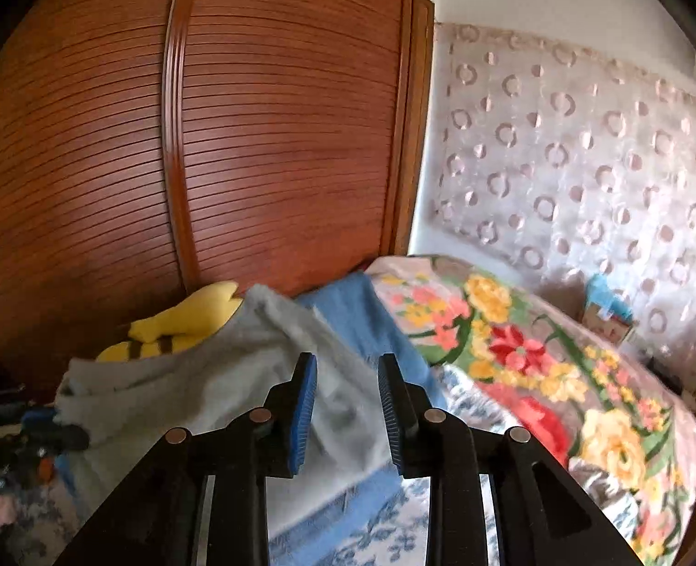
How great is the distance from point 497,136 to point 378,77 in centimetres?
109.7

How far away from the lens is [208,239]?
70.7 cm

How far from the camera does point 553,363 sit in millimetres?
700

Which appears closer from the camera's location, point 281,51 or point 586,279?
point 281,51

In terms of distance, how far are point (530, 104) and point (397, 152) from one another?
3.556ft

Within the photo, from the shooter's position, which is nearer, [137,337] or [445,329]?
[137,337]

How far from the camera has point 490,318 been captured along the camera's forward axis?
870 mm

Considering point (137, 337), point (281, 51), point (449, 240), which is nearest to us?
point (137, 337)

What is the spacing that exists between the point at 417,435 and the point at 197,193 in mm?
743

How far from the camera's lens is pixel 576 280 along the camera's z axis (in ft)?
4.30

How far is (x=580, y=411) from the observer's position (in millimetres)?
538

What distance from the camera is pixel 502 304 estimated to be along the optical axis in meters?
0.94

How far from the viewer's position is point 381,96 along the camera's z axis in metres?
0.85

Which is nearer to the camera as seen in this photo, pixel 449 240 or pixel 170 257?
pixel 170 257

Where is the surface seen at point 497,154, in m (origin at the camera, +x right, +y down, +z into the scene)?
(0.951, -0.828, 1.516)

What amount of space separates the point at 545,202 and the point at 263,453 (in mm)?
1847

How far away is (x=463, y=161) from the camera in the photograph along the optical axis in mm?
1731

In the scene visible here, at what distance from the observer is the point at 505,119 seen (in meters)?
1.38

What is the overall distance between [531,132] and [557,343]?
4.170 ft

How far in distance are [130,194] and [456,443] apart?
776 millimetres

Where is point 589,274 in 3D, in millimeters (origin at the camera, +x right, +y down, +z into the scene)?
(1414, -66, 1234)

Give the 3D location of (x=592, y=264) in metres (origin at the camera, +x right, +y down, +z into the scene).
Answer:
(1.413, -0.126, 1.210)

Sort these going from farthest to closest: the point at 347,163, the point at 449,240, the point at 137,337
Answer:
the point at 449,240
the point at 347,163
the point at 137,337
